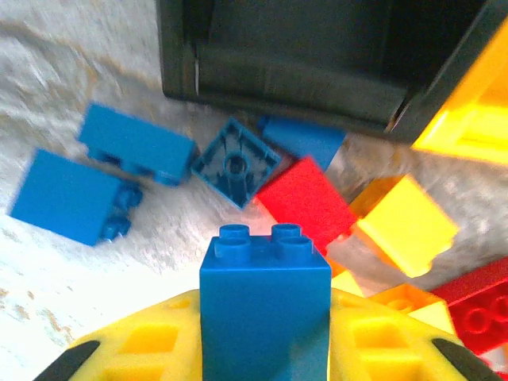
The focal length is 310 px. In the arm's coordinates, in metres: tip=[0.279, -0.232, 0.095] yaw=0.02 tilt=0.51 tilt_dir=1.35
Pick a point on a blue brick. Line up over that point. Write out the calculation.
Blue brick: pixel (265, 285)
Where the gripper would land: (262, 308)
Error right in the image ≈ -0.002 m
Error up in the image ≈ 0.012 m
Image right, in the arm's axes = (cos(yaw), sin(yaw)) = (cos(0.02), sin(0.02)) = (1.000, 0.020)
Image up, in the arm's axes = (-sin(yaw), cos(yaw)) = (-0.020, 1.000)
Move = error right × image right + error up × image up = -0.002 × (1.000, 0.020) + 0.012 × (-0.020, 1.000) = (-0.002, 0.012) m
Goal = tip + move = (0.279, -0.232) + (-0.002, 0.012) = (0.277, -0.220) m
Distance to move = √((-0.002)² + 0.012²) = 0.012 m
Lined up before the move (within 0.02 m)? 0.012 < 0.02, so yes
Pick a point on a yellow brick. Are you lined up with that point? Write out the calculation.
Yellow brick: pixel (401, 224)
Where the gripper would land: (262, 308)
Error right in the image ≈ 0.071 m
Error up in the image ≈ 0.022 m
Image right, in the arm's axes = (cos(yaw), sin(yaw)) = (cos(0.02), sin(0.02)) = (1.000, 0.020)
Image up, in the arm's axes = (-sin(yaw), cos(yaw)) = (-0.020, 1.000)
Move = error right × image right + error up × image up = 0.071 × (1.000, 0.020) + 0.022 × (-0.020, 1.000) = (0.071, 0.023) m
Goal = tip + move = (0.279, -0.232) + (0.071, 0.023) = (0.350, -0.209) m
Distance to move = √(0.071² + 0.023²) = 0.075 m
Lined up (within 0.02 m)? 0.075 ≥ 0.02, so no
